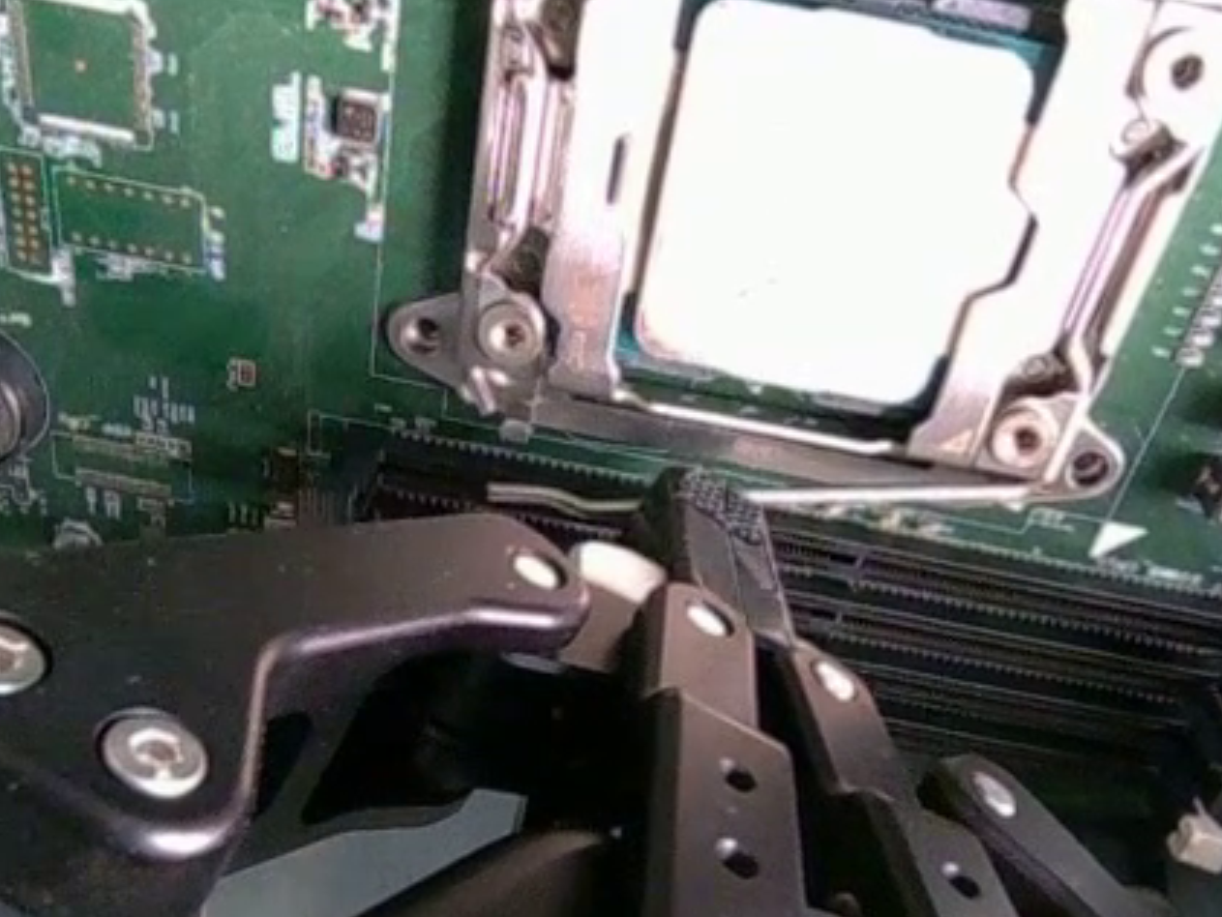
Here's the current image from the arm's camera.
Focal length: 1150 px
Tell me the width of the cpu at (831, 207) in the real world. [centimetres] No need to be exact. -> I'd put it at 4 centimetres.
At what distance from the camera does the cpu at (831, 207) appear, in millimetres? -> It's 135 millimetres away.
